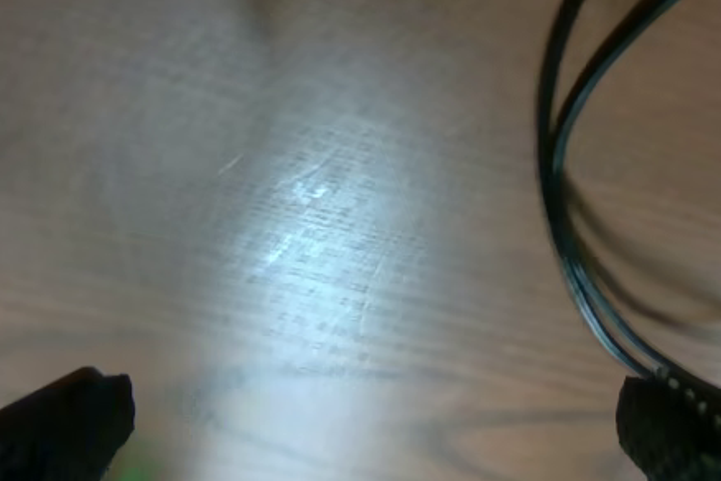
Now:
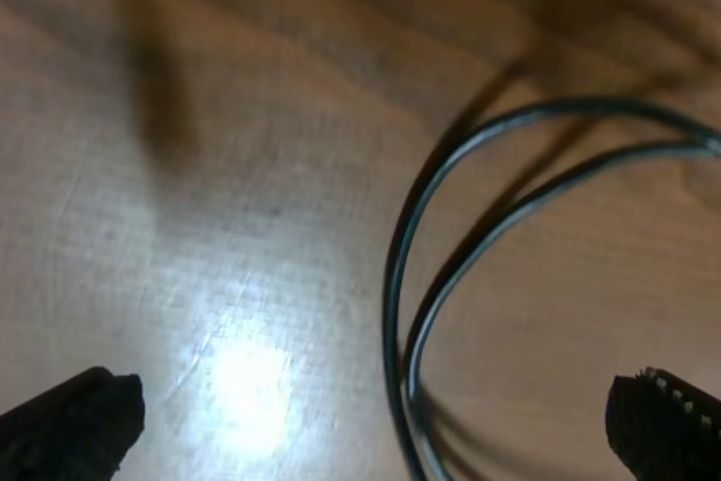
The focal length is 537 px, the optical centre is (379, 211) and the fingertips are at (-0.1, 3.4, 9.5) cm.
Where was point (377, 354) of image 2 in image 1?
[530, 130]
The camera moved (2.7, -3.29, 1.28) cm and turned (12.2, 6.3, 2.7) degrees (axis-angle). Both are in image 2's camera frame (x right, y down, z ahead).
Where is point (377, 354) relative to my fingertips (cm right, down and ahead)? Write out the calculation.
Same point in image 1: (530, 130)
Lens distortion: small
Corrected for the turn = (530, 130) rotated by (-12.2, -6.3, -2.7) degrees = (465, 240)
Shift in y = 240 - 354 = -114 px
Pixels from centre = 240 - 211 = 29 px
Depth = (focal length × move down - pixels from centre × move ahead) / shift = (537 × (-3.29) - 29 × 1.28) / (-114) = (-1766.73 - 37.12) / (-114) = -1803.85 / (-114) = 15.8 cm
Right of the camera = (x - centre x) × depth / focal length = (377 - 379) × 15.8 / 537 = -0.1 cm
Down from the camera = (y - centre y) × depth / focal length = (354 - 211) × 15.8 / 537 = 4.2 cm
Offset = (right, down, depth) - fingertips = (-0.1, 4.2, 15.8) - (-0.1, 3.4, 9.5) = (0.0, 0.8, 6.3) cm
Would the fingertips close on that exact spot? no
